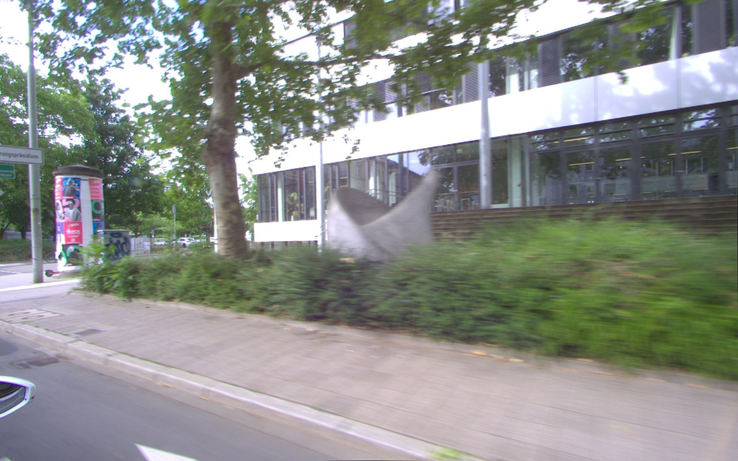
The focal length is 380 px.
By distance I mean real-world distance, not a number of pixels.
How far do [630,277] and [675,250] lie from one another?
0.77 meters

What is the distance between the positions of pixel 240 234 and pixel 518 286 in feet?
18.4

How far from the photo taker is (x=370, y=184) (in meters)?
21.5

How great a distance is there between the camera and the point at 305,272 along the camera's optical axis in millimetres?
5558

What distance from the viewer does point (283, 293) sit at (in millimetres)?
6069

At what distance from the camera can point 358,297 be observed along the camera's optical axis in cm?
522

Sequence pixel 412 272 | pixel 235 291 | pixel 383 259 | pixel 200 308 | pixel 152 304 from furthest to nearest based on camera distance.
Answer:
pixel 152 304, pixel 200 308, pixel 235 291, pixel 383 259, pixel 412 272

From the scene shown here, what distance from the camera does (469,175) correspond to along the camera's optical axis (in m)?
25.9

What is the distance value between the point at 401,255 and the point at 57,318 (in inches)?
256

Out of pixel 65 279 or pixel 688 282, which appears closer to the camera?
pixel 688 282

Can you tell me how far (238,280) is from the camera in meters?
6.87

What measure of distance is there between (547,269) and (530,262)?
19cm

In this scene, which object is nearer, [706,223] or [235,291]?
[235,291]

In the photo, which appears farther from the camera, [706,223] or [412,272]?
[706,223]

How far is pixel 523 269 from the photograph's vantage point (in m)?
4.05

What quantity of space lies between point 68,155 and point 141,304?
3562cm

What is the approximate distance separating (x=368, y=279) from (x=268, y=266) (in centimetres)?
344

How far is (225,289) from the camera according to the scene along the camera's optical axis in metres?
6.75

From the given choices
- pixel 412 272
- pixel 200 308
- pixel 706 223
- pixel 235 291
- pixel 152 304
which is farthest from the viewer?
pixel 706 223

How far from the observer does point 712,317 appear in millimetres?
3187

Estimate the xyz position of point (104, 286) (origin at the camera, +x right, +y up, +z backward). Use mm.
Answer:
(-6561, -1173, -9341)

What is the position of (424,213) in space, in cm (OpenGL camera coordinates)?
(94, 39, -641)

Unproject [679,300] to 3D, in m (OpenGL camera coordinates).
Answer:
(2.83, -0.55, -3.45)
